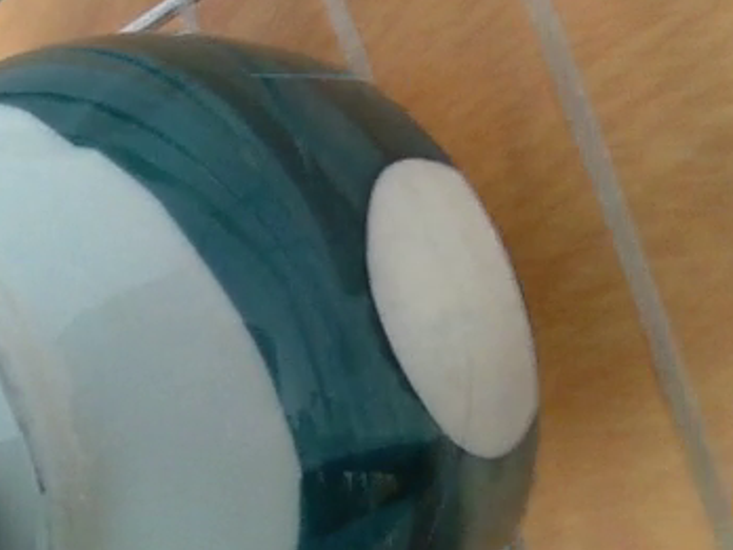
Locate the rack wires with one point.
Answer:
(609, 203)

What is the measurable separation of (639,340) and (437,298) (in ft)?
0.185

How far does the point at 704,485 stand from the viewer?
13.7 centimetres

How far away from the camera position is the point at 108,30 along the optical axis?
0.193 m

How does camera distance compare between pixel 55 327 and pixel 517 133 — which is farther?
pixel 517 133

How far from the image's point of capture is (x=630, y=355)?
14.0 cm

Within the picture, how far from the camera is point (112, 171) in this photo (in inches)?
3.36

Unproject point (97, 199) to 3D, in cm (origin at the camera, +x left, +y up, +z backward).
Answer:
(2.8, 0.8, -8.5)

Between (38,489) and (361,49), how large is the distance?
0.341ft

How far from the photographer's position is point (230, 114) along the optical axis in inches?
3.55

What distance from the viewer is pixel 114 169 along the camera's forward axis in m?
0.085

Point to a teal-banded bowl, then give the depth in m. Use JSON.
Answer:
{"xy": [302, 268], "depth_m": 0.086}

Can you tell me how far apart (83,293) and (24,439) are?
1.6 cm

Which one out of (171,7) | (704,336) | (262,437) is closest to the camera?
(262,437)

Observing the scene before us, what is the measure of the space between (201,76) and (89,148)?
0.052ft

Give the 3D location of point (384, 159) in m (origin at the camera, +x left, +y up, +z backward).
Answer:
(-0.002, 0.014, -0.101)

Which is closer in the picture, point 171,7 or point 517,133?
point 517,133

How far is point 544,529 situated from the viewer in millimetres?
153

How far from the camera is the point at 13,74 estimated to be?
0.096m
